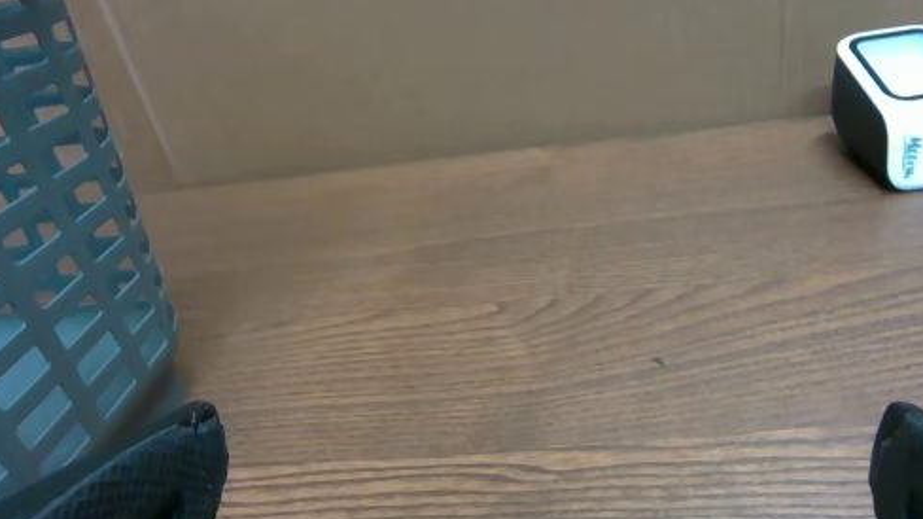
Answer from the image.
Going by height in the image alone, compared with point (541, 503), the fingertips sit higher.
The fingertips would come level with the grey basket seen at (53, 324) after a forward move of 156 millimetres.
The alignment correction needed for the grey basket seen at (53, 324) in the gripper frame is 220 millimetres left and 92 millimetres down.
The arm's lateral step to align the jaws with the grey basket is 220 millimetres left.
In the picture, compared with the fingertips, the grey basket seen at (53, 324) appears higher.
